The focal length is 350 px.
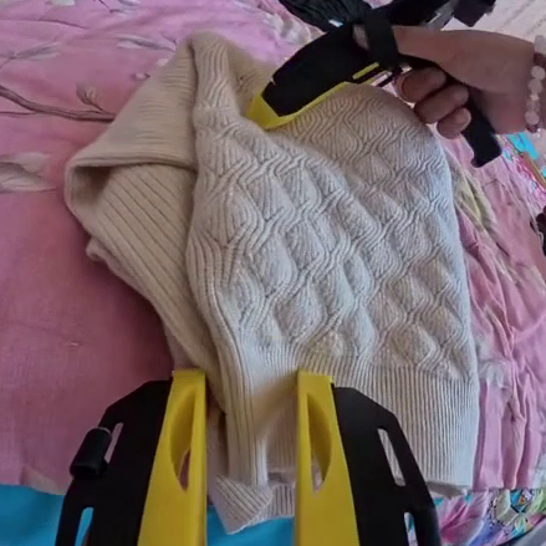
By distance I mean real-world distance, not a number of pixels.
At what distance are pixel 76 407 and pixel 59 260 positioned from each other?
8.8cm

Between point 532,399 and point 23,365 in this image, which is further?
point 532,399

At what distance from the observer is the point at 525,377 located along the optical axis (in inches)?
14.55

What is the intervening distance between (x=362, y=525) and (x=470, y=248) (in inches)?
18.54

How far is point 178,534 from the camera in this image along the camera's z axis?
0.06m

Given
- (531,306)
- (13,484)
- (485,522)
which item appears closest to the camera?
(13,484)

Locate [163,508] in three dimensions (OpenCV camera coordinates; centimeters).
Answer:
(-2.4, 4.9, 6.1)

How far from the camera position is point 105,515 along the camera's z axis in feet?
0.19

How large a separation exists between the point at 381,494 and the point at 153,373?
0.15 meters

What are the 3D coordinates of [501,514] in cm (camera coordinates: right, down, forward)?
(29.0, 27.2, 30.4)

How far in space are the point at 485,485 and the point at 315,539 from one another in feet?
1.09

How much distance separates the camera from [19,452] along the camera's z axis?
13.9 centimetres

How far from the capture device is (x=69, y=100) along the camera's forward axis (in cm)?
25.1

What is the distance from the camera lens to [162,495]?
6.4 cm

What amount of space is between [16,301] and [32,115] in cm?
16.1

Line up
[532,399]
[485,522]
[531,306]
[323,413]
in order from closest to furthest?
1. [323,413]
2. [485,522]
3. [532,399]
4. [531,306]

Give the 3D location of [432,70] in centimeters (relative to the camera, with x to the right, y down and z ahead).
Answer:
(10.1, -13.8, 20.3)

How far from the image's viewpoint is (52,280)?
182 mm

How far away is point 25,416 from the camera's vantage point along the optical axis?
0.14m

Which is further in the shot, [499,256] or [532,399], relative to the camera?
[499,256]

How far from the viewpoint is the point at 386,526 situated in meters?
0.06

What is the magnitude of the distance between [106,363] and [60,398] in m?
0.03

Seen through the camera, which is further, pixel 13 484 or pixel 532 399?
pixel 532 399
